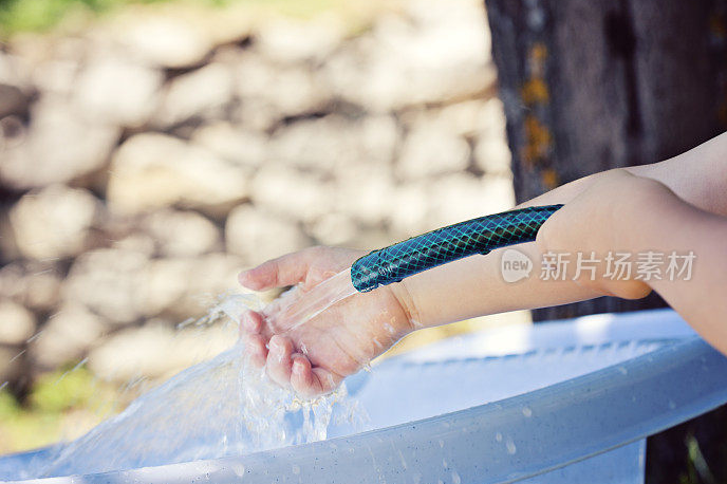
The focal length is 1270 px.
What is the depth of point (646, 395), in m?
0.75
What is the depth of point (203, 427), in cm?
99.8
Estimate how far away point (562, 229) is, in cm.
72.1
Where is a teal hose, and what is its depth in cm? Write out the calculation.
Pixel: (448, 245)
Endpoints: (351, 277), (560, 205)
Size in pixels = sqrt((560 - 351)^2 + (277 - 205)^2) = 221 px
True size ≈ 13.0 cm
Distance = focal length * true size / size in pixels = 1270 * 13.0 / 221 = 74.7 cm
